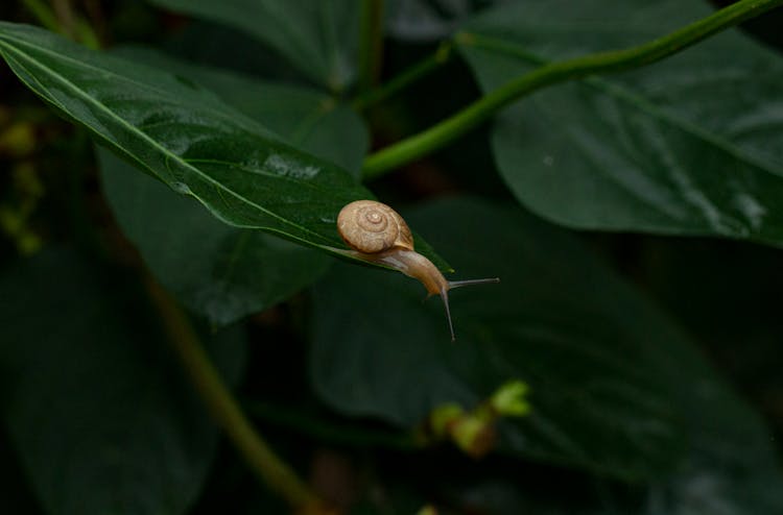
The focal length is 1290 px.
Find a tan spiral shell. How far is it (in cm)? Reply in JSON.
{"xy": [373, 227], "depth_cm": 24.5}
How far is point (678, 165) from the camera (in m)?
0.337
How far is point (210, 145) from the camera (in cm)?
25.7
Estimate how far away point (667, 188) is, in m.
0.334
